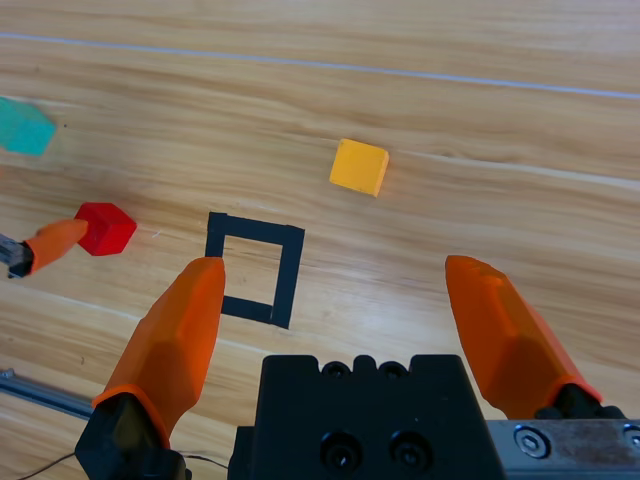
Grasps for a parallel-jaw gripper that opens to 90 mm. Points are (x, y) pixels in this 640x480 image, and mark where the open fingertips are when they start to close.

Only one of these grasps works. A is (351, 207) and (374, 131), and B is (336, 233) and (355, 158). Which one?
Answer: A

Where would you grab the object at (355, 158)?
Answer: [[329, 160], [396, 180]]

